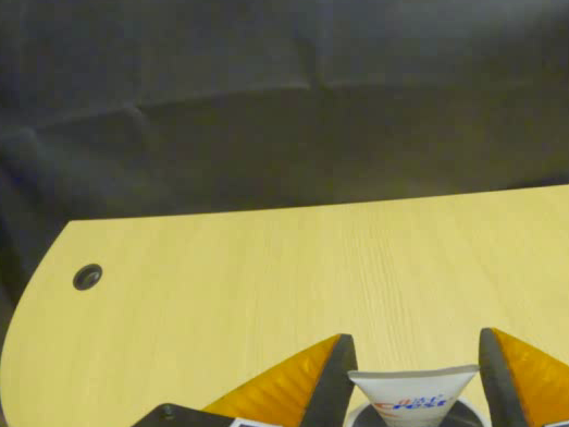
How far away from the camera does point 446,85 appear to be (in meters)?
0.412

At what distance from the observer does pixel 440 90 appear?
0.420m

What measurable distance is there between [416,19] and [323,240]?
0.358m

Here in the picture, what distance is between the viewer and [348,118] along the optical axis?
1.576 ft

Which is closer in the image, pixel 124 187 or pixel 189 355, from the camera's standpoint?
pixel 189 355

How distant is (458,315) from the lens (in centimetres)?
30.4

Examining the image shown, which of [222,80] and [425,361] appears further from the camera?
[222,80]

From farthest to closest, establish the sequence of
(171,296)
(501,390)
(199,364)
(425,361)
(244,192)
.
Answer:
(244,192), (171,296), (199,364), (425,361), (501,390)

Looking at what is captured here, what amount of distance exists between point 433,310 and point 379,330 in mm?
62

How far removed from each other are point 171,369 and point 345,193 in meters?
0.399

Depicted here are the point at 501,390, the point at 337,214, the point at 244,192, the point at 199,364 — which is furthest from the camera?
the point at 244,192

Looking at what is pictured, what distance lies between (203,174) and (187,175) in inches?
1.41

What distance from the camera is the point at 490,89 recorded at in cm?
39.6

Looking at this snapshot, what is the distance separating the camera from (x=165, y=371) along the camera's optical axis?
1.023 feet

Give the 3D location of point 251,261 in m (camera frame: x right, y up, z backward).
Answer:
(-0.044, -0.068, -0.434)

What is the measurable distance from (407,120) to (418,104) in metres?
0.032

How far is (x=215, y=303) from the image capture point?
385mm

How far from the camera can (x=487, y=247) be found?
37.2 cm

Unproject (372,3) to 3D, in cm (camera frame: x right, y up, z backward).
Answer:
(9.0, 31.6, -37.3)

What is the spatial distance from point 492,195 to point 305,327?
361 millimetres

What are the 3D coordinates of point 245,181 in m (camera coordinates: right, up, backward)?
(-0.069, 0.059, -0.588)

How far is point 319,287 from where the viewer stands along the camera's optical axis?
380 mm

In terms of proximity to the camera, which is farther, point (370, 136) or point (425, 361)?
point (370, 136)
